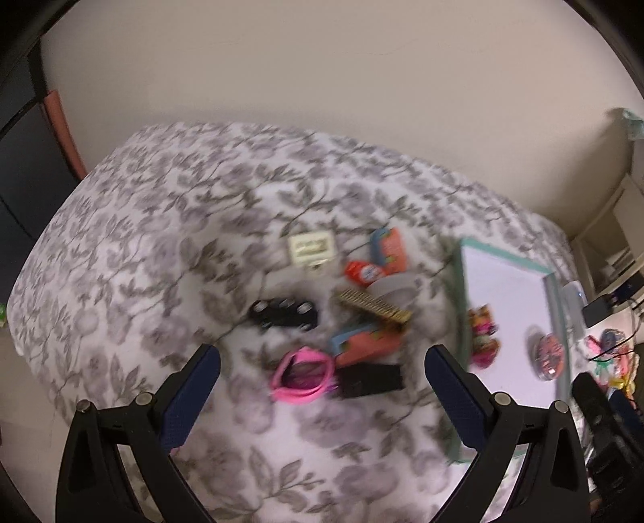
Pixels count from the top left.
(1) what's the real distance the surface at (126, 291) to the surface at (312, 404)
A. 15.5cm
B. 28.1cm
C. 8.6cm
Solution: B
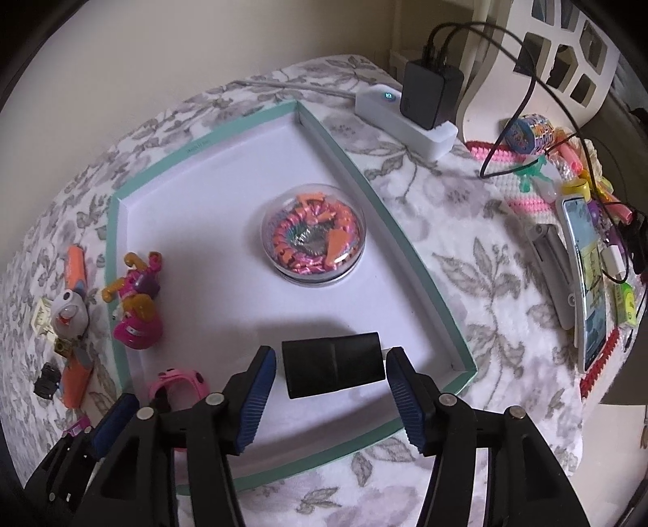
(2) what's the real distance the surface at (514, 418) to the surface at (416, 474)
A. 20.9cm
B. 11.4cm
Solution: B
